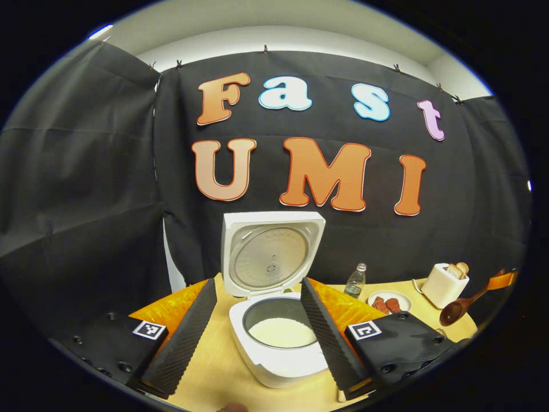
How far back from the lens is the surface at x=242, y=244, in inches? 13.8 in.
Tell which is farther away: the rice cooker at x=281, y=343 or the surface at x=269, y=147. The surface at x=269, y=147.
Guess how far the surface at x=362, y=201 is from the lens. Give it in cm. 72.6 cm.
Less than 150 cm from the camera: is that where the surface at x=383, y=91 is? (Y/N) Y.
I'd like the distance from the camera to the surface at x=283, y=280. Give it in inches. 17.7 in.
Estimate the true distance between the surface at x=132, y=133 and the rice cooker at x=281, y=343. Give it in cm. 114.6 cm.
